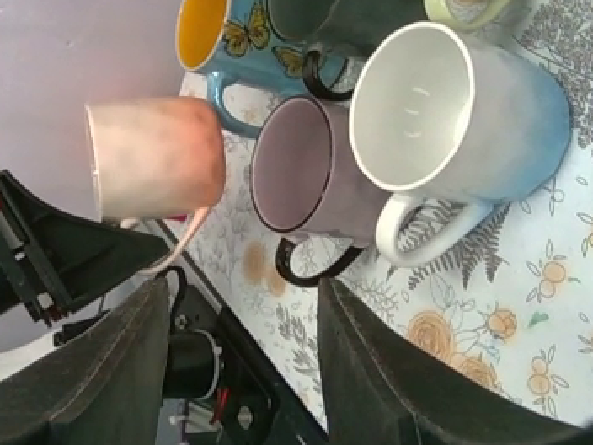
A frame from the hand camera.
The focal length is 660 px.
Prompt: Tell me which way the cream mug @ (155, 147) should move sideways to be centred in the frame.
Options: right | left
Response: right

Prompt: If the robot picked up the dark mug @ (290, 171), would it need to carry it left or right to reach the cream mug @ (155, 147)?
Options: left | right
Response: left

Prompt: left or right: gripper position relative to the blue-grey mug @ (231, 44) in the image?
Options: right | left
Response: right

Prompt: On the screen, to get to the blue-grey mug @ (231, 44), which vertical direction does the dark mug @ (290, 171) need to take?
Options: down | up
Response: up

Prompt: So if the arm pushes the gripper 10 cm forward, do the fingertips end up past the dark mug @ (290, 171) or not?
Options: No | Yes
Response: No

Prompt: Moving forward 33 cm, would the gripper's fingertips go farther than the cream mug @ (155, 147)?
Options: Yes | No
Response: Yes

Prompt: Relative to the photo, should the blue-grey mug @ (231, 44) be pushed down or up so it arrives at the cream mug @ (155, 147)?
Options: down | up
Response: down

